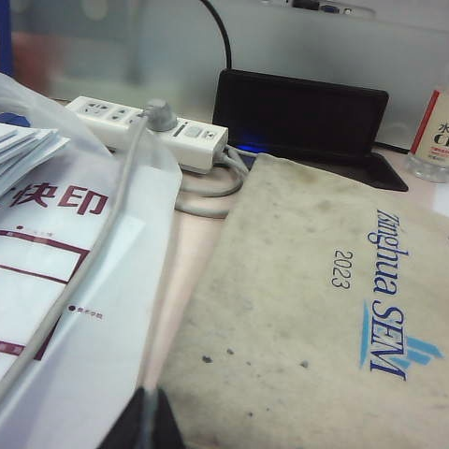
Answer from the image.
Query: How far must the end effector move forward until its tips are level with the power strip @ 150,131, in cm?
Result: Around 39.0cm
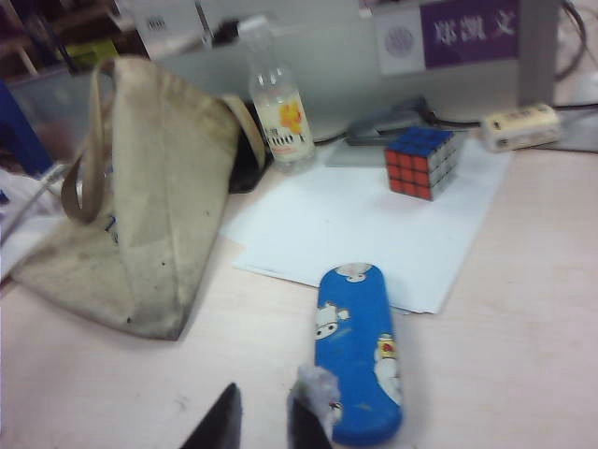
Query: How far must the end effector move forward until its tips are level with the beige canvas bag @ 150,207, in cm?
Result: Around 35.1cm
